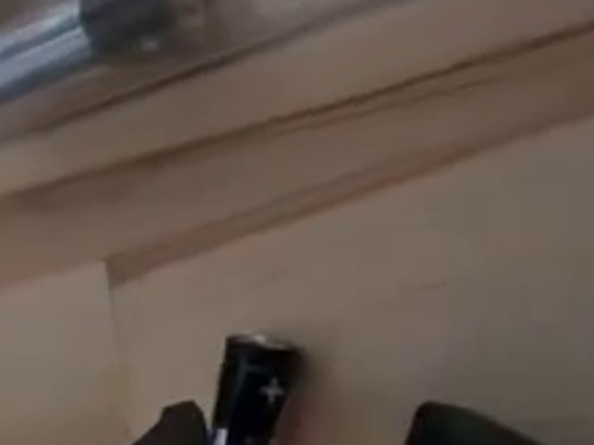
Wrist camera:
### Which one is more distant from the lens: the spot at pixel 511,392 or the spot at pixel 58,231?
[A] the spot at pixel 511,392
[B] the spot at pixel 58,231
[B] the spot at pixel 58,231

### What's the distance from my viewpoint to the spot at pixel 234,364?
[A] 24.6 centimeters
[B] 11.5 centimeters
[B] 11.5 centimeters

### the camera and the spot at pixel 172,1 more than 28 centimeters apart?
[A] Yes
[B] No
[B] No

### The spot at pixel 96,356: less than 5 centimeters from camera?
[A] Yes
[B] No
[B] No

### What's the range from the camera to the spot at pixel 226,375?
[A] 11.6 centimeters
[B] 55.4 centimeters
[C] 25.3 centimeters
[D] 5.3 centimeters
[A] 11.6 centimeters

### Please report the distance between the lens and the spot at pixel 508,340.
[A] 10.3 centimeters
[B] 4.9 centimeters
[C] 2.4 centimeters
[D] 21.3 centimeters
[A] 10.3 centimeters

